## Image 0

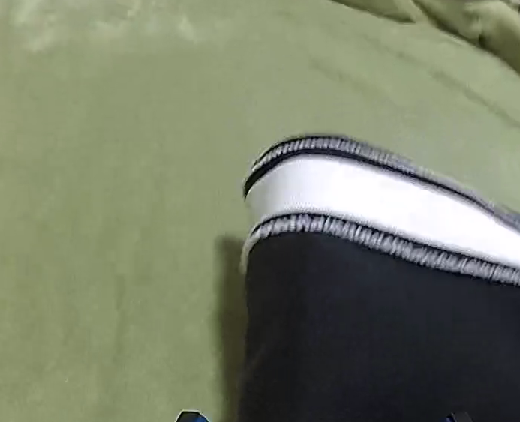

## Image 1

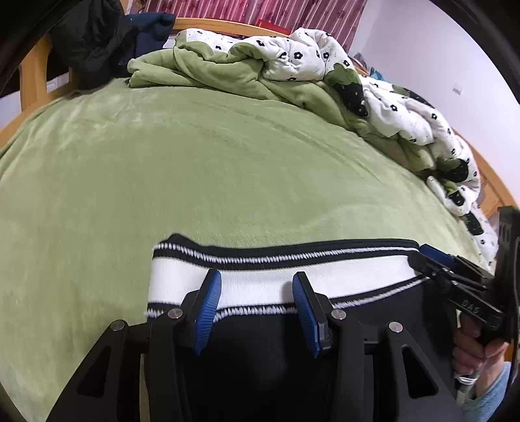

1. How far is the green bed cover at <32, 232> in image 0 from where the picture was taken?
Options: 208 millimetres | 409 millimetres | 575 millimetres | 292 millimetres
208 millimetres
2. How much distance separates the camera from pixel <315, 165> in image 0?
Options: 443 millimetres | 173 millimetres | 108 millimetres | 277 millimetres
173 millimetres
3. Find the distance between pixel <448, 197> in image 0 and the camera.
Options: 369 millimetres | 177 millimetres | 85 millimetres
177 millimetres
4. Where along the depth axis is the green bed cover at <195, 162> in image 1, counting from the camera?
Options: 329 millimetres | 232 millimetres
232 millimetres
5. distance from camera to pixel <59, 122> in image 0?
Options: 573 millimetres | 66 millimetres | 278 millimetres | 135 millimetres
278 millimetres
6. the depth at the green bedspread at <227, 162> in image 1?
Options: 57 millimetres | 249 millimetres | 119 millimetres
249 millimetres
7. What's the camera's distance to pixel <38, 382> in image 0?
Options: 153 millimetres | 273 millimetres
153 millimetres
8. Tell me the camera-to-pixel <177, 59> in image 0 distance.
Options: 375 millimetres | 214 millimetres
375 millimetres
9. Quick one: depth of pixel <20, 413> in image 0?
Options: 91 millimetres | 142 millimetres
142 millimetres
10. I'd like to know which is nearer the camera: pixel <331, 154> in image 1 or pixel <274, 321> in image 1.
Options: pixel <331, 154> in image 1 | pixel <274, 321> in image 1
pixel <274, 321> in image 1
